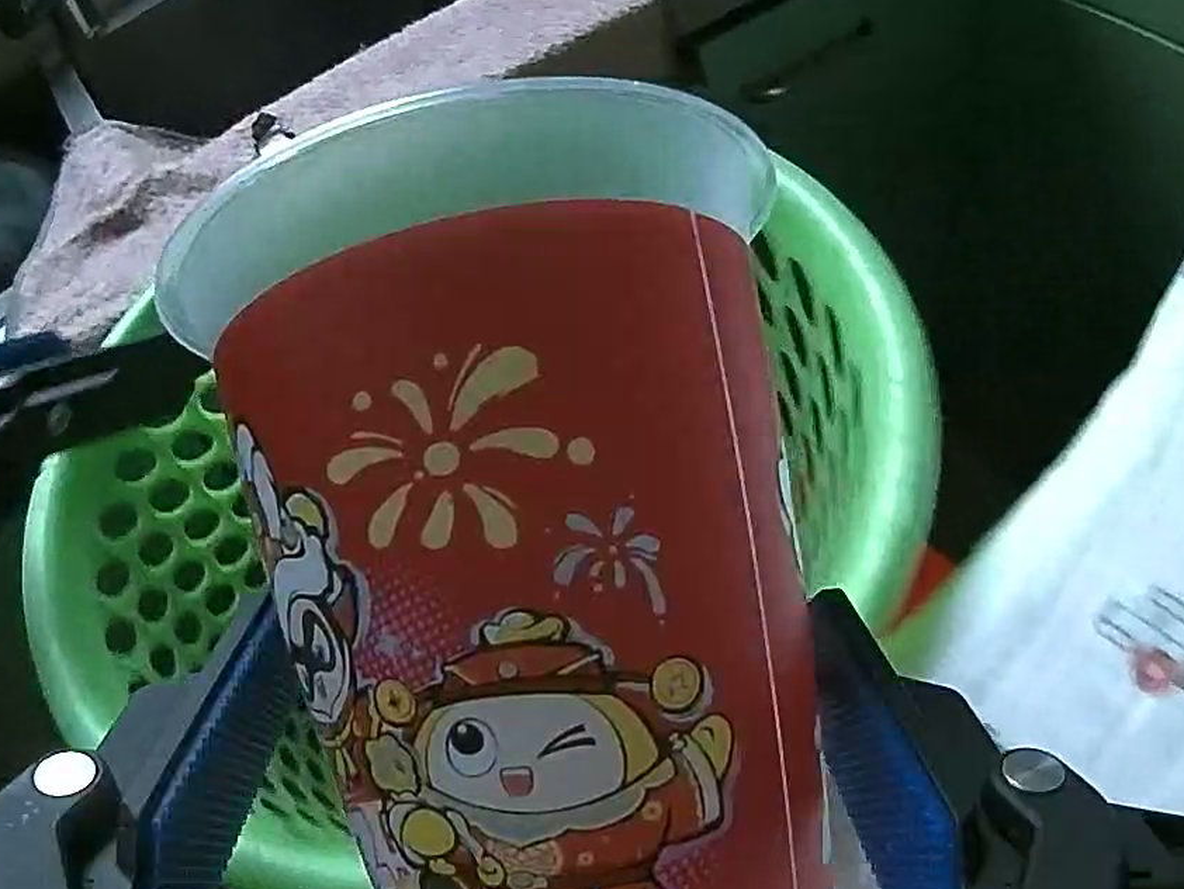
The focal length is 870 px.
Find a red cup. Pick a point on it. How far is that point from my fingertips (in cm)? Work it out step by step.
Where the fingertips would meet: at (548, 620), depth ≈ 12.9 cm
Red cup: at (509, 422), depth ≈ 8.4 cm
Ahead = object depth − fingertip depth = 8.4 − 12.9 = -4.5 cm
Right of the fingertips ≈ -0.4 cm
Down from the fingertips ≈ -3.3 cm
Total distance = √(ahead² + right² + down²) = √((-4.5)² + (-0.4)² + (-3.3)²) = 5.6 cm
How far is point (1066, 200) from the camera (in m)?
0.659
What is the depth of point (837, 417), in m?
0.248
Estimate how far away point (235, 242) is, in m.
0.098
